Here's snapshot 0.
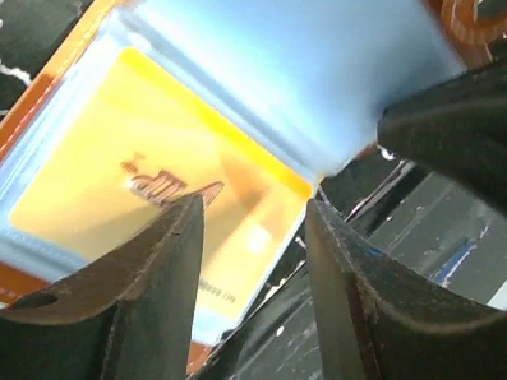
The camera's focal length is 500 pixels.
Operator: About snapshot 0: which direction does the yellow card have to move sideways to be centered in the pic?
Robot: right
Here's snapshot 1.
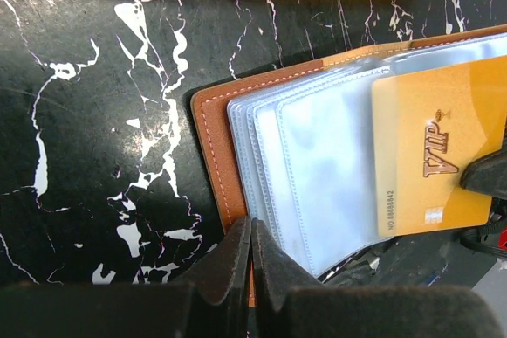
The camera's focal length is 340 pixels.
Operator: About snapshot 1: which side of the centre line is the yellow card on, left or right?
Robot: right
